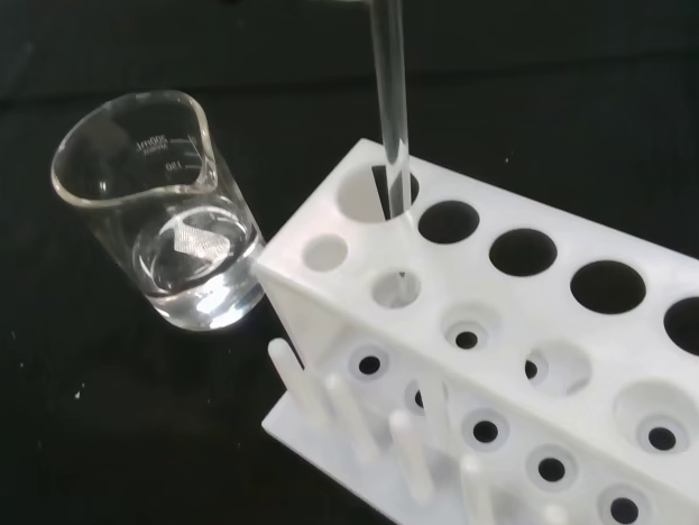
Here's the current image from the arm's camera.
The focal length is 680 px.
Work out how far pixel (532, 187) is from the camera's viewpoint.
0.355 metres
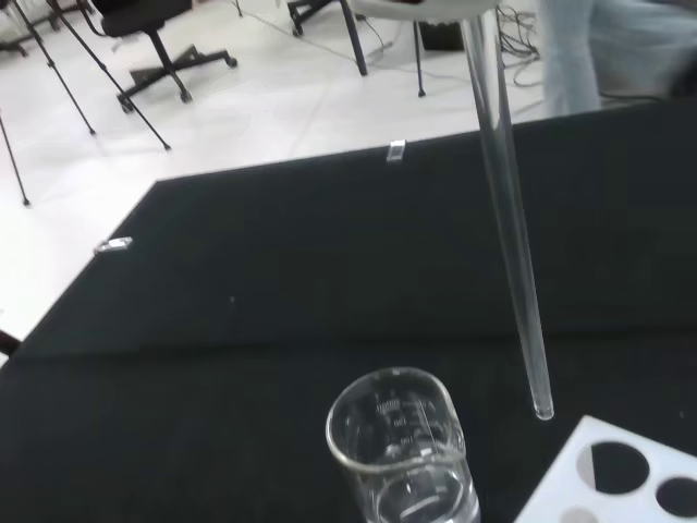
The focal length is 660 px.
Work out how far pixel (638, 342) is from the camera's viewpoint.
0.462 metres
